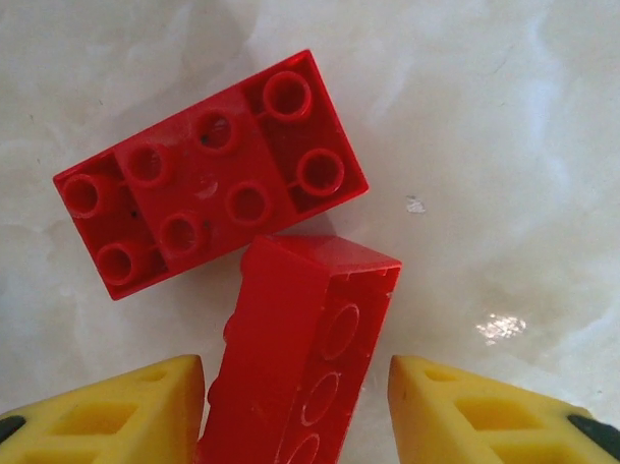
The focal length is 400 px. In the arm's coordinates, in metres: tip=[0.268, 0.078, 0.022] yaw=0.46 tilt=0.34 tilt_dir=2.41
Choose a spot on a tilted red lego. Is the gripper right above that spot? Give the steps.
Tilted red lego: pixel (304, 353)
Spot straight below the gripper: (297, 375)
Offset right in the image ≈ 0.004 m
Offset up in the image ≈ 0.016 m
Image right, in the arm's axes = (cos(yaw), sin(yaw)) = (cos(0.46), sin(0.46)) = (0.896, 0.444)
Image up, in the arm's axes = (-sin(yaw), cos(yaw)) = (-0.444, 0.896)
Move = offset right × image right + offset up × image up = 0.004 × (0.896, 0.444) + 0.016 × (-0.444, 0.896) = (-0.004, 0.016) m
Goal = tip + move = (0.268, 0.078) + (-0.004, 0.016) = (0.264, 0.094) m
Length of the move = √((-0.004)² + 0.016²) = 0.016 m
Lined up (within 0.02 m)? 0.016 < 0.02, so yes
